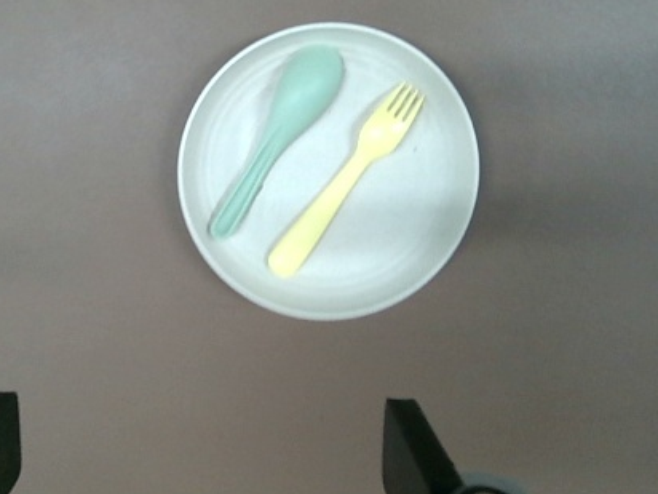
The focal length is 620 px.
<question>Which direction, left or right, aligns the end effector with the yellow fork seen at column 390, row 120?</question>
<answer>right</answer>
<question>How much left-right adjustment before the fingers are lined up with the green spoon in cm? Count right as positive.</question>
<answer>5.6</answer>
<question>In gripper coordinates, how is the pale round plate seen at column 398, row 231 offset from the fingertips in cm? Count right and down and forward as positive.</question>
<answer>[12.1, -1.5, 27.6]</answer>
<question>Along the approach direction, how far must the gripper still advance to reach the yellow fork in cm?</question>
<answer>25.8</answer>
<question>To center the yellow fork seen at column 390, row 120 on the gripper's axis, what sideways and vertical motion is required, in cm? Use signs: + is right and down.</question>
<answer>[10.9, -9.2]</answer>
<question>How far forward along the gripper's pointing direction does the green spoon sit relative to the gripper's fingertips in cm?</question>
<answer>25.5</answer>
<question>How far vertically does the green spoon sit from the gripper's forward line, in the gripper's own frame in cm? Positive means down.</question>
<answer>-12.3</answer>
